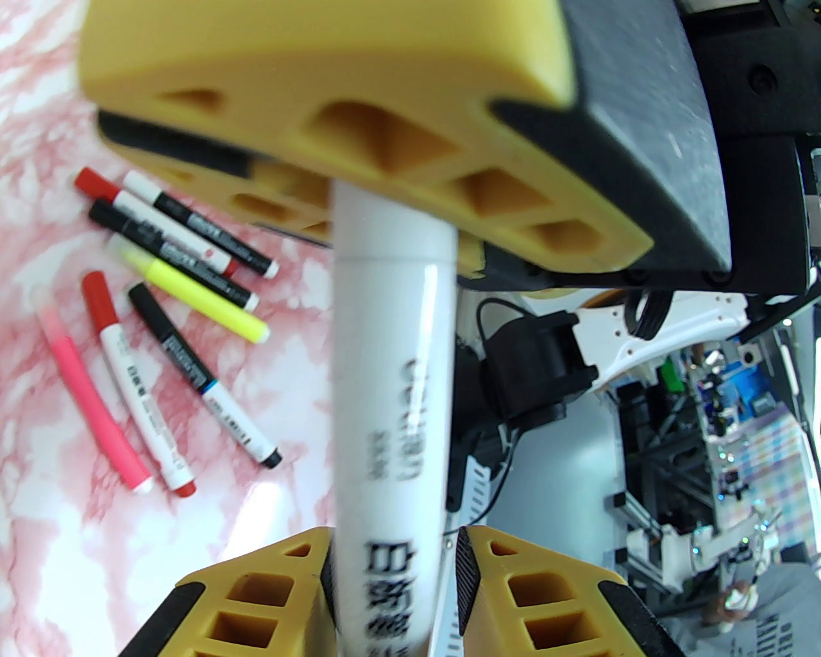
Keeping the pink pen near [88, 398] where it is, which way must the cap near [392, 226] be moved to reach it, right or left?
Left.
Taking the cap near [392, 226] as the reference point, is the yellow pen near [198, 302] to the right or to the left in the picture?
Left.
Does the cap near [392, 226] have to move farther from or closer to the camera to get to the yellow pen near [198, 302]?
Farther.
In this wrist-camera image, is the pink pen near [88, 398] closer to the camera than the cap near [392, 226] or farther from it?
Farther.
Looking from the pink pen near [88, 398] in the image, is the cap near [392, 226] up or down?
Up.
